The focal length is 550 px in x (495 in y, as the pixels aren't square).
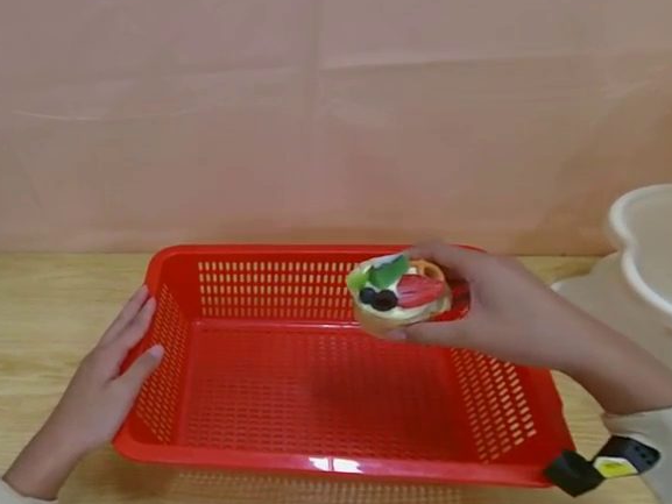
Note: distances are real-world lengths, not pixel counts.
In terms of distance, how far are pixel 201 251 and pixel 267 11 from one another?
0.829 feet

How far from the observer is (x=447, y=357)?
24.70 inches

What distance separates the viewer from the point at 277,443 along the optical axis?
1.692ft

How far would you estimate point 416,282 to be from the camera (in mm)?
440

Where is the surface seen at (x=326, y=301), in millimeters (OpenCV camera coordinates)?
(-10, 62, 640)

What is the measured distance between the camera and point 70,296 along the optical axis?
0.642m

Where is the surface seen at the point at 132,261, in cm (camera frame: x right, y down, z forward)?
(-27.0, 1.2, 71.3)

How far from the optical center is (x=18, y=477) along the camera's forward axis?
1.157ft

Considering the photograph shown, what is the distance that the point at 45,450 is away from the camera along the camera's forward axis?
36.3cm

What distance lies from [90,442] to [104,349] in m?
0.089

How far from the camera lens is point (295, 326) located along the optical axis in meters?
0.637

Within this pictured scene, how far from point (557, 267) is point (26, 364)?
25.33 inches

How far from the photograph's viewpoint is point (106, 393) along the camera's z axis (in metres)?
0.400

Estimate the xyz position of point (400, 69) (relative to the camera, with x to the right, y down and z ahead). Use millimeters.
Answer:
(54, -183, 552)

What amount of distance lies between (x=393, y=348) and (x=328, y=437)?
0.146 m

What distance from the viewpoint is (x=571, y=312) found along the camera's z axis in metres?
0.395
